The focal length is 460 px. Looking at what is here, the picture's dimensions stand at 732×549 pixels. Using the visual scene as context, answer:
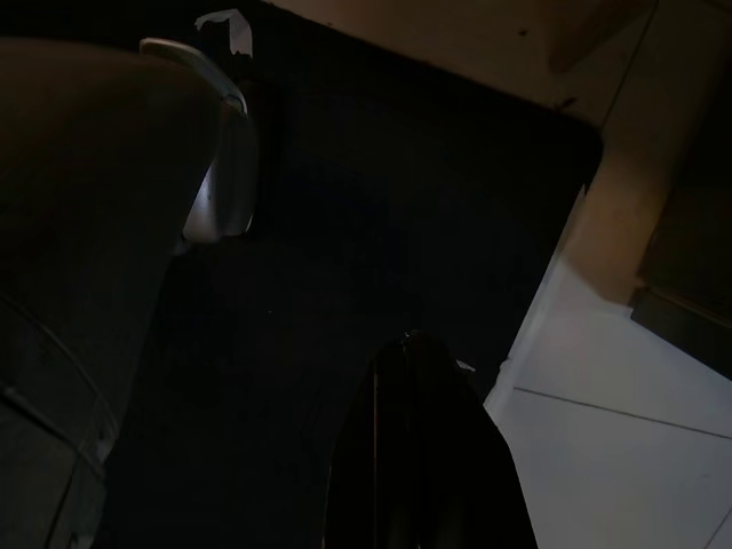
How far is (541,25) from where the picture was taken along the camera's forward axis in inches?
21.14

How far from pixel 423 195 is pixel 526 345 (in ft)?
0.815

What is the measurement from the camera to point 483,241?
603 mm

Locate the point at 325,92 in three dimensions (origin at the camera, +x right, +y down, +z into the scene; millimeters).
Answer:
(-49, -212, 554)

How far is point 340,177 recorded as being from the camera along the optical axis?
581 mm

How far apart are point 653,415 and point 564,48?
0.506 meters

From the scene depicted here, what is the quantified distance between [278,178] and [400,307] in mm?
230

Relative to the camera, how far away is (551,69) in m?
0.549

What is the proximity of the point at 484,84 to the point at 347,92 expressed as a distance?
0.539 feet

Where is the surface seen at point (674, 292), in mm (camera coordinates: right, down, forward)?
(370, 28, 554)

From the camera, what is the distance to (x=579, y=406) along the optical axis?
64.3cm

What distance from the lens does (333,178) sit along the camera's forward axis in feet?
1.908

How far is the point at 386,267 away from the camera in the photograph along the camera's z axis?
24.01 inches

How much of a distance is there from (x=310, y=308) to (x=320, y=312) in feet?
0.049

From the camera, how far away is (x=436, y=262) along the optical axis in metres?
0.609

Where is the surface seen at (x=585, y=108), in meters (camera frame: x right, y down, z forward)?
(0.265, -0.195, 0.560)

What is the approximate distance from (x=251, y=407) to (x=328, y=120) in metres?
0.404

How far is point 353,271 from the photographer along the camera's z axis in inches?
24.05
